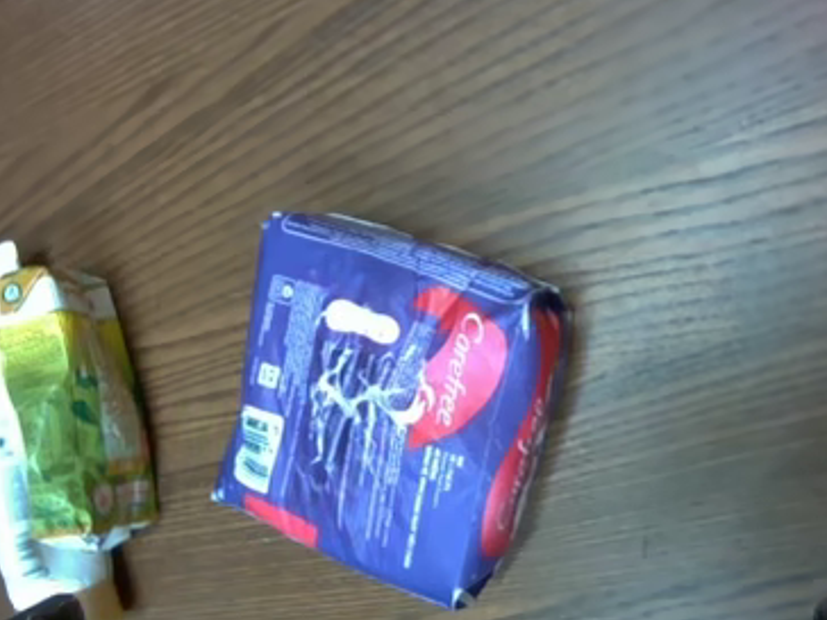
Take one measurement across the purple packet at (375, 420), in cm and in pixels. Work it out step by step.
True size ≈ 12.5 cm
Edges: (332, 554), (432, 245)
Apparent size = √((432 − 332)² + (554 − 245)²) = 325 px
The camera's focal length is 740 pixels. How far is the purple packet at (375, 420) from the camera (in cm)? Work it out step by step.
Depth = focal length × true size / apparent size = 740 × 12.5 / 325 = 28.5 cm
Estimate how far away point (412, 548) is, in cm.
27.4
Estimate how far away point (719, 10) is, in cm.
27.2
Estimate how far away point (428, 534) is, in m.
0.271
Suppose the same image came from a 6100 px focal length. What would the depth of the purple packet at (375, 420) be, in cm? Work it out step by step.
Depth = focal length × true size / apparent size = 6100 × 12.5 / 325 = 234.6 cm
